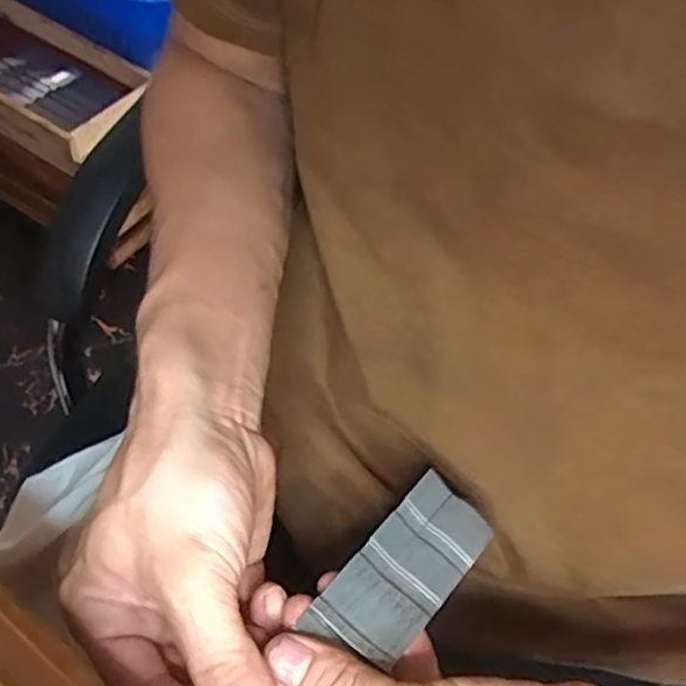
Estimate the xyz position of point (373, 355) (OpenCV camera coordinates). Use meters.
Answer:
(0.014, 0.007, 0.355)

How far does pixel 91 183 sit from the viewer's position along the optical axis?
1.744ft

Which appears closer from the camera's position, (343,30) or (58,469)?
(343,30)

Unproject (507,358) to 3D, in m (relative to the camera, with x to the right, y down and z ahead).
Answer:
(0.070, 0.008, 0.324)

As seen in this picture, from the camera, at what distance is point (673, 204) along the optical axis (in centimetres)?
23.2

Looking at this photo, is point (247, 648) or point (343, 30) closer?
point (247, 648)

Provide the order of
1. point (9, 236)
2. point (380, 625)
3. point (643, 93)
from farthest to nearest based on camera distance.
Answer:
point (9, 236), point (380, 625), point (643, 93)

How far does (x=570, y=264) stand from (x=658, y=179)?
0.054m

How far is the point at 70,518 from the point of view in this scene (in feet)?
1.282

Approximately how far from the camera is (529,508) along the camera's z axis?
0.329 m

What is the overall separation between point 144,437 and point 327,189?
152 millimetres

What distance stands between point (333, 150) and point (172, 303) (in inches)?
3.87

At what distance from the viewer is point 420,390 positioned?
1.126ft

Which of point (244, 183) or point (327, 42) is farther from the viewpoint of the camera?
point (244, 183)

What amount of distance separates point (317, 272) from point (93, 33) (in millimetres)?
999

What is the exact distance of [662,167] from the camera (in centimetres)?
22.6

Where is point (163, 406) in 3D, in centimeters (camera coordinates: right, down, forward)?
(-6.5, 2.3, 25.5)

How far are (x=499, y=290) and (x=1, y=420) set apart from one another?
97.6cm

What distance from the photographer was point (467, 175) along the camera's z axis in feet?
0.915

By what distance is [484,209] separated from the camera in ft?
0.941

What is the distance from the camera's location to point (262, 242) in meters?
0.348

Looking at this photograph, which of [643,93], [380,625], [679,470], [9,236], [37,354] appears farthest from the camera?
[9,236]

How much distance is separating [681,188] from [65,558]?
0.366 m
